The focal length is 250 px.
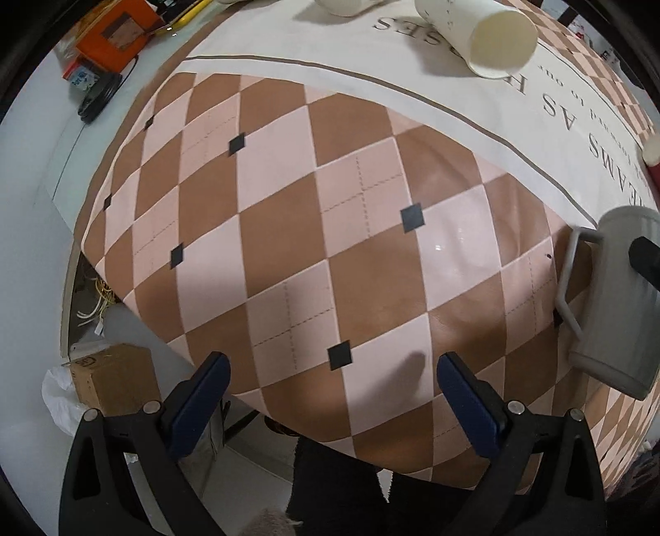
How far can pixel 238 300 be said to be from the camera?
0.454ft

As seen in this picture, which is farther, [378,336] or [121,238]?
[121,238]

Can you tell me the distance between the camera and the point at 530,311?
120 millimetres

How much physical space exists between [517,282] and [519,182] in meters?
0.065

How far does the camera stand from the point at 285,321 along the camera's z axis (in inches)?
5.33

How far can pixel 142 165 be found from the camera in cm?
15.1

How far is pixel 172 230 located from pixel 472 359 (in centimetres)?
20.5

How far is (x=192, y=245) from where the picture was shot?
142 millimetres

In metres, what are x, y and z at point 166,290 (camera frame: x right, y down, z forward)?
(-0.111, 0.008, 0.144)

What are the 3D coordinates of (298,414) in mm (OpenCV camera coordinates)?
(-20, 81, 133)

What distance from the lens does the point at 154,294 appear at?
146 millimetres

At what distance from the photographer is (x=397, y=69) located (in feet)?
0.431

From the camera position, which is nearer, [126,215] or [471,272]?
[471,272]

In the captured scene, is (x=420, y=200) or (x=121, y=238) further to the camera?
(x=121, y=238)

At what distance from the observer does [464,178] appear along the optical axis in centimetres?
12.7

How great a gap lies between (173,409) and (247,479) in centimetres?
105.8

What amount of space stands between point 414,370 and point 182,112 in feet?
0.829

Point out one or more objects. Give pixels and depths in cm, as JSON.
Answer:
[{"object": "tablecloth", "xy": [288, 230], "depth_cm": 13.6}]
